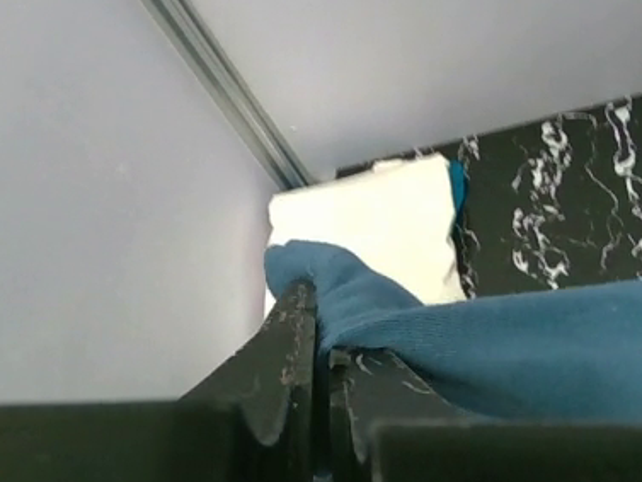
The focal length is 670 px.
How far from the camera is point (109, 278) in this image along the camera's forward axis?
1.739ft

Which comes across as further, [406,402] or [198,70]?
[198,70]

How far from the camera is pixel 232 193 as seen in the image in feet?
2.399

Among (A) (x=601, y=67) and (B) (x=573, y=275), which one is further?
(A) (x=601, y=67)

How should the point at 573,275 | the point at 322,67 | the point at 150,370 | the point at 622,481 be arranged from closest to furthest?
the point at 622,481 < the point at 150,370 < the point at 573,275 < the point at 322,67

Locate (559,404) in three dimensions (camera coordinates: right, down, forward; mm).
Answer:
(48, 33, 133)

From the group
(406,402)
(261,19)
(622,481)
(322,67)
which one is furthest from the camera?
(322,67)

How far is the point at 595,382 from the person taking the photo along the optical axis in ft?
0.441

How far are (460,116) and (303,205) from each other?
0.213 meters

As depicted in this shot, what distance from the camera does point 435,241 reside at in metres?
0.682

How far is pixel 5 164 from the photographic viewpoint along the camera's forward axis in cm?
45.4

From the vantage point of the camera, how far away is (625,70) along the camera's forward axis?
70.2 centimetres

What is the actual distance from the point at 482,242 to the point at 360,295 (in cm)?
59.3

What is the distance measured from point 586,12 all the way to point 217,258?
447 mm

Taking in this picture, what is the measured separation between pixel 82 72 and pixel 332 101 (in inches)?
12.25

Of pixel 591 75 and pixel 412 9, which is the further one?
pixel 591 75

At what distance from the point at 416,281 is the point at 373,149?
233 millimetres

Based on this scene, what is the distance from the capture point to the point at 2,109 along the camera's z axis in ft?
1.504

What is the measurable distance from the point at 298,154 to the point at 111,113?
12.58 inches

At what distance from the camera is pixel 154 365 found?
1.838 ft

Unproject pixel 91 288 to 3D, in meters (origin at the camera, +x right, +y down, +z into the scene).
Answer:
(-0.174, 0.036, 0.509)

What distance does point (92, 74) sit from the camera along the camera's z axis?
0.551m

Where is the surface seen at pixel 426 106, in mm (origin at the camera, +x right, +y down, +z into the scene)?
(123, -157, 766)
